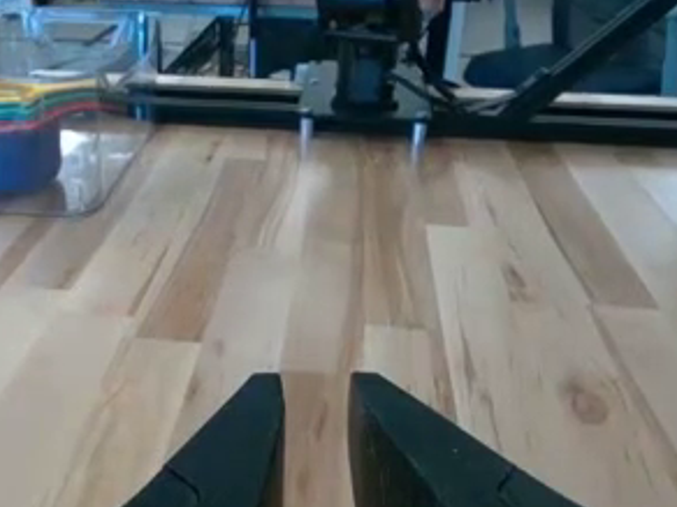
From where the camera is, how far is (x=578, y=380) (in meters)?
0.406

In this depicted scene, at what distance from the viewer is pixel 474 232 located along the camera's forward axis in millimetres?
563

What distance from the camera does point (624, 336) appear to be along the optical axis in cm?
44.7

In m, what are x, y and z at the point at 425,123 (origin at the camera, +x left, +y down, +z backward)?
(-0.081, -0.123, -0.737)

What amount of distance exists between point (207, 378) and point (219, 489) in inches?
12.71

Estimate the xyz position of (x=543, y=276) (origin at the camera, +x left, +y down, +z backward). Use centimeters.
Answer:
(-13.3, 1.6, -50.9)

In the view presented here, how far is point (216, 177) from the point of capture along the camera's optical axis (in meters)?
0.637

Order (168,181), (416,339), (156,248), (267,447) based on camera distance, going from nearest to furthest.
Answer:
(267,447) → (416,339) → (156,248) → (168,181)

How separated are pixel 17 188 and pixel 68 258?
90 millimetres

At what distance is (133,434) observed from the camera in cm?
33.9

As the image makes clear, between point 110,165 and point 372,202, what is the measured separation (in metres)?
0.213

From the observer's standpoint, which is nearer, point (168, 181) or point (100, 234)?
point (100, 234)

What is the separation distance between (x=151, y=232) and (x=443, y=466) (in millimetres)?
478

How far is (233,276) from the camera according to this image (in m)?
0.482

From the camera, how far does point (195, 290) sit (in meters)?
0.463

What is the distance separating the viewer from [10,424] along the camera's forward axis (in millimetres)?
338

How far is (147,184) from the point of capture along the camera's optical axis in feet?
2.008

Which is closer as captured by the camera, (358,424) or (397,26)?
(358,424)

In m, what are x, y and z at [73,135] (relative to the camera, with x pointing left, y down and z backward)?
(0.199, -0.089, -0.547)

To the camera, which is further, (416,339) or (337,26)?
(337,26)

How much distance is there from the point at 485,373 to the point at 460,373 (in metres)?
0.014

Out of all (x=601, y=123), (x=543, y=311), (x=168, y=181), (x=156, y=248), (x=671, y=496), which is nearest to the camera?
(x=671, y=496)

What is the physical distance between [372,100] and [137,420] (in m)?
0.466
